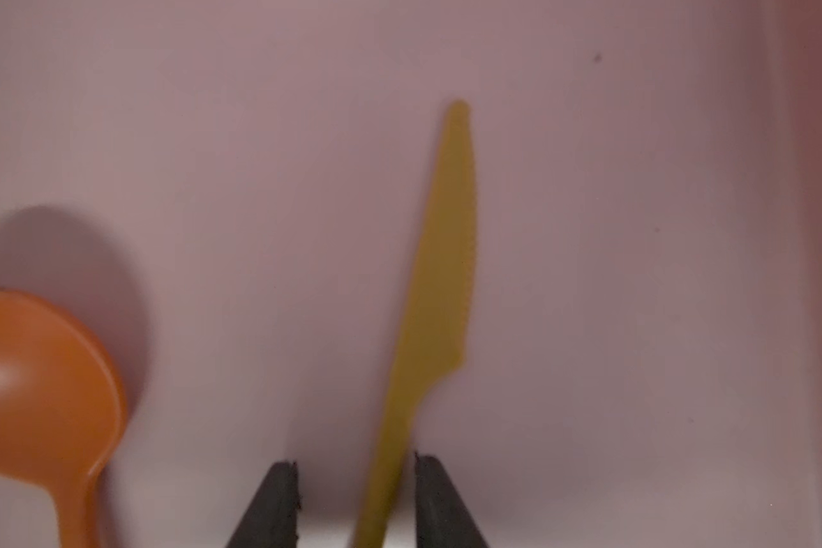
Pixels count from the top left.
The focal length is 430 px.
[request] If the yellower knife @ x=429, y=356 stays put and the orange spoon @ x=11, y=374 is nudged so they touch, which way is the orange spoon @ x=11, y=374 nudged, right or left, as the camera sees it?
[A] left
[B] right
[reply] [B]
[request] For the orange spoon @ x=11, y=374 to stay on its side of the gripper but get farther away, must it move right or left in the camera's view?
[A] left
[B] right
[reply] [A]
